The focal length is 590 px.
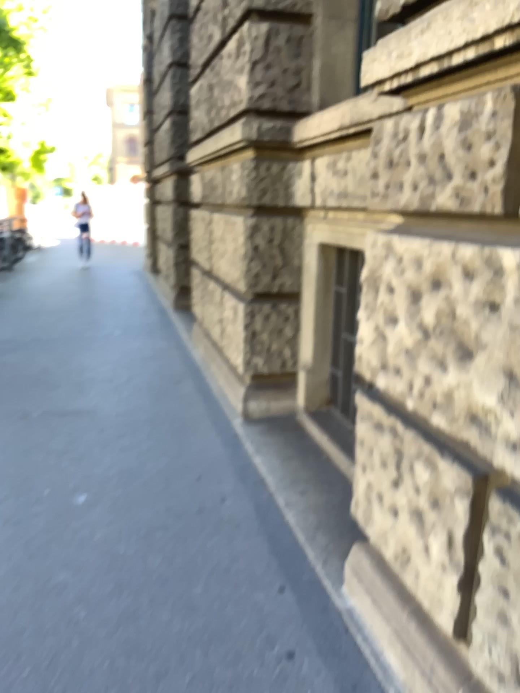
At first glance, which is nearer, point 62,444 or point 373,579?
point 373,579

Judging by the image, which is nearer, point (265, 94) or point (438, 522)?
point (438, 522)

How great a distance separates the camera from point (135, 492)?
9.25 ft

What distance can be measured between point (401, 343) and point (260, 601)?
3.54ft

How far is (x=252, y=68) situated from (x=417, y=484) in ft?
8.39

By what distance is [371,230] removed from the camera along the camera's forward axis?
2506 millimetres

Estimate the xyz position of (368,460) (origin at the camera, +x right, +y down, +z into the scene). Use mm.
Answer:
(330, 356, 1812)

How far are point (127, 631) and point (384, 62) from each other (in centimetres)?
189

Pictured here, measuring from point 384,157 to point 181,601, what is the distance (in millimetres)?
1604

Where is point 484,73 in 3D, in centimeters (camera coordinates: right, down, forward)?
(47, -58, 125)

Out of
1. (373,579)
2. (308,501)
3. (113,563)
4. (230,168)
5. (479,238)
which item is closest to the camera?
(479,238)

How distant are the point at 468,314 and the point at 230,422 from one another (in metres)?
2.57

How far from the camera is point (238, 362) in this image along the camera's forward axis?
374cm

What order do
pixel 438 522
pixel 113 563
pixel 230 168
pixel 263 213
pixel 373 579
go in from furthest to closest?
pixel 230 168 > pixel 263 213 > pixel 113 563 > pixel 373 579 > pixel 438 522

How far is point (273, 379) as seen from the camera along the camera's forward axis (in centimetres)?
368

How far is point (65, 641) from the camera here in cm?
188

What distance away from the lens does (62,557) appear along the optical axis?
7.58 ft

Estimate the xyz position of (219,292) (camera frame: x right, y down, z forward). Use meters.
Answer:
(-0.29, -0.37, 4.16)

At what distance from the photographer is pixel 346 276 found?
3273mm

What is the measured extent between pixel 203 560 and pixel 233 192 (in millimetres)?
2371

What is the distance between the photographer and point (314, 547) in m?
2.34

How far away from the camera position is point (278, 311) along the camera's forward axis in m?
3.58

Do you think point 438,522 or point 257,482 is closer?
point 438,522
